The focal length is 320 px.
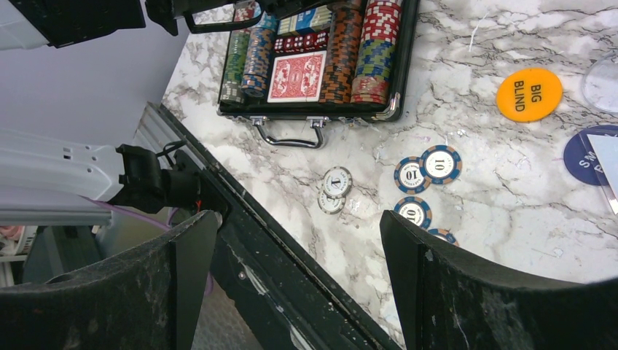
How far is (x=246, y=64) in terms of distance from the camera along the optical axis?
0.45m

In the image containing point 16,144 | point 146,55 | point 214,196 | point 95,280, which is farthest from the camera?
point 146,55

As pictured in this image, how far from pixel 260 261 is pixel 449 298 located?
0.40 m

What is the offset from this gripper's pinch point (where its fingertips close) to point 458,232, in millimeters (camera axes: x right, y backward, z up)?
(147, -153, -34)

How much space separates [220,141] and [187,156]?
93 mm

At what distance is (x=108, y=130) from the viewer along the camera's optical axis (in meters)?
0.69

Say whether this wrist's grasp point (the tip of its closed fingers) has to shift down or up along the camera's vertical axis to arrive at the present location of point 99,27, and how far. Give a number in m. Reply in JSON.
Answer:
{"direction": "up", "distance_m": 0.127}

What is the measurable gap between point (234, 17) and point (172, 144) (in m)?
0.27

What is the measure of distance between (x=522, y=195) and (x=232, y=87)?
1.269 ft

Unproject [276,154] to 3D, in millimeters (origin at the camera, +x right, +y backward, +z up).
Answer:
(-49, -458, 32)

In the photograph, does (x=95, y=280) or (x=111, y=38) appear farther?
(x=111, y=38)

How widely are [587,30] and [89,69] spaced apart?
74.4cm

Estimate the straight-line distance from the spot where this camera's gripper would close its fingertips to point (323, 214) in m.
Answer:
0.25

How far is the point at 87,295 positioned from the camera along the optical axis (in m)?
0.06

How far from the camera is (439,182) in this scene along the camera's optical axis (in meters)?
0.31

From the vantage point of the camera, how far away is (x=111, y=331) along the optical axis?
0.230 ft

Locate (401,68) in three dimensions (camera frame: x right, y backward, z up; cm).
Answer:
(9.4, -32.6, 11.2)

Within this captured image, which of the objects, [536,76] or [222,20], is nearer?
[536,76]

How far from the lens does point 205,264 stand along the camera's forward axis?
13.3 centimetres

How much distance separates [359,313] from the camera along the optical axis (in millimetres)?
353

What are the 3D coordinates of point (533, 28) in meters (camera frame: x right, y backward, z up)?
(0.202, -0.284, 0.135)

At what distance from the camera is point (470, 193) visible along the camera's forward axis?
0.984 feet

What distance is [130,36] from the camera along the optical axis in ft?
2.02

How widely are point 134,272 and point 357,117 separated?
0.30m

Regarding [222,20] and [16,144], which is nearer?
[16,144]

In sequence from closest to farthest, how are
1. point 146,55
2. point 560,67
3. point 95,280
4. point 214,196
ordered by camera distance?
point 95,280
point 560,67
point 214,196
point 146,55

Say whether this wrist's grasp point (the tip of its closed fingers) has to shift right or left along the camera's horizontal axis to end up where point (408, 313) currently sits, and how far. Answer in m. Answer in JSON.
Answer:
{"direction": "right", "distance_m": 0.039}
